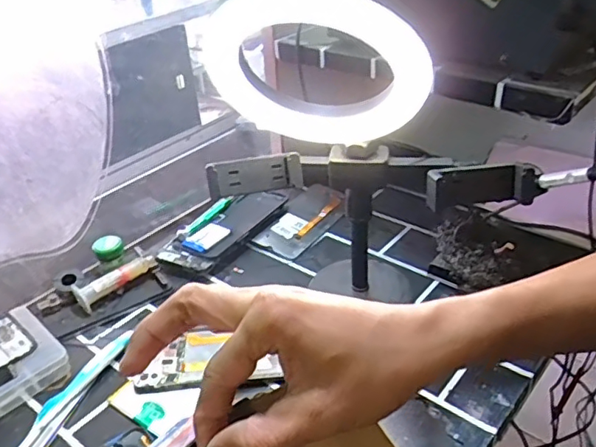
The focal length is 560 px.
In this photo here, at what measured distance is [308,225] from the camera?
2.244 feet

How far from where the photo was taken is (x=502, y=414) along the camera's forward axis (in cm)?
45.2

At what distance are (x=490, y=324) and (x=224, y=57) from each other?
256mm

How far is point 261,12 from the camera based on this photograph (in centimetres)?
34.9

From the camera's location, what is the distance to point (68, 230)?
0.595 metres

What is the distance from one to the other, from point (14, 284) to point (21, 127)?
216 mm

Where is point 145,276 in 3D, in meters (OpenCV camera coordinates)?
(-0.165, 0.057, 0.609)

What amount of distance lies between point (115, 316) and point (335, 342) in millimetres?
387

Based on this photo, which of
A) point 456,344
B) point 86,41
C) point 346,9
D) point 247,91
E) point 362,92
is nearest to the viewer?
point 456,344

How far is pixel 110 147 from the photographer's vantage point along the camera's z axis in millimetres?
597

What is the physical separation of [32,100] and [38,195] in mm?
93

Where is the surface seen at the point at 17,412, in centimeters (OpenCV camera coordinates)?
(-24.3, 16.3, 48.5)

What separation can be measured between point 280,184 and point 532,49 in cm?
29.1

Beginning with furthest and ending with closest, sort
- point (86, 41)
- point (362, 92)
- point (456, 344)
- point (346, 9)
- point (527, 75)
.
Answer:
point (362, 92)
point (86, 41)
point (527, 75)
point (346, 9)
point (456, 344)

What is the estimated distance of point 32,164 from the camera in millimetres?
543

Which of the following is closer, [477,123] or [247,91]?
[247,91]

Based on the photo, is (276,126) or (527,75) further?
(527,75)

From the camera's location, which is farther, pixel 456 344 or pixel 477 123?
pixel 477 123

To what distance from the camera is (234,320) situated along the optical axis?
27.8 centimetres

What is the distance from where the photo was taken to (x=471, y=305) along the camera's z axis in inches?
10.39

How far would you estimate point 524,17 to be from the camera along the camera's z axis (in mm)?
477

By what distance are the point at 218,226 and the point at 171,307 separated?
1.247 feet

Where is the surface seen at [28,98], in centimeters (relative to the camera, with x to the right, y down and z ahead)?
(-25.2, -11.7, 52.4)
